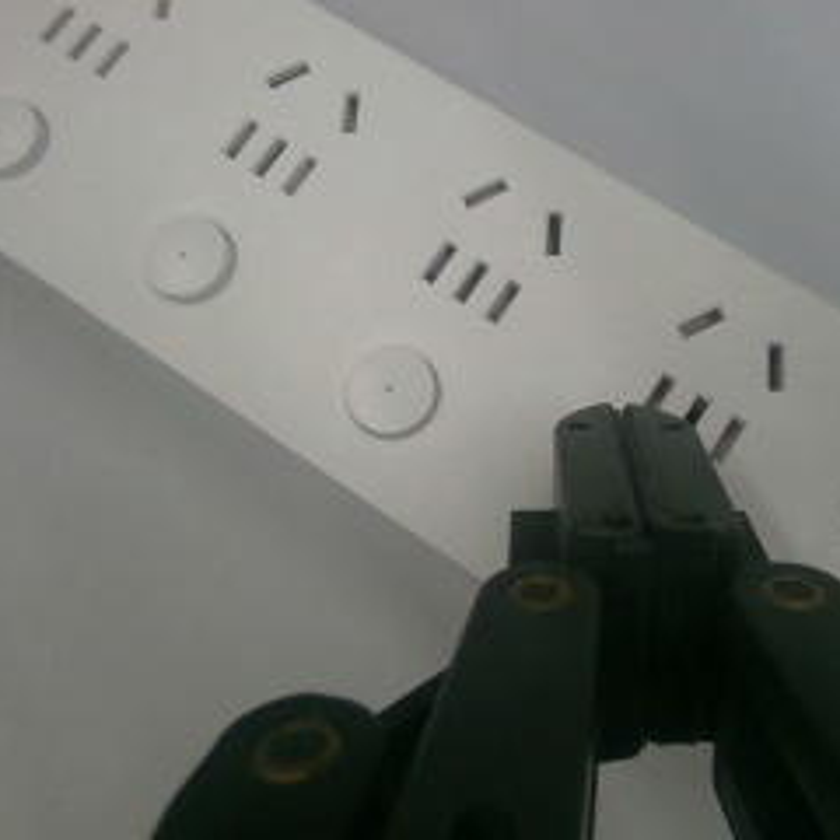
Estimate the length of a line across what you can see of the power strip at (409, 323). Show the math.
True span ≈ 6.7 cm
Opposite edges: (325, 468), (524, 126)
Span in pixels = sqrt((524 - 325)^2 + (468 - 126)^2) = 396 px
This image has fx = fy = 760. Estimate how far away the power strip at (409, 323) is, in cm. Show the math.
Distance from the camera = focal length * true span / span in pixels = 760 * 6.7 / 396 = 12.9 cm
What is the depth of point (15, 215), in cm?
13.0
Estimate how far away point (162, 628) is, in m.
0.147
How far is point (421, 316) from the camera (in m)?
0.125
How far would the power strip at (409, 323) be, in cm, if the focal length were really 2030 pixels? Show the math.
Distance from the camera = focal length * true span / span in pixels = 2030 * 6.7 / 396 = 34.3 cm
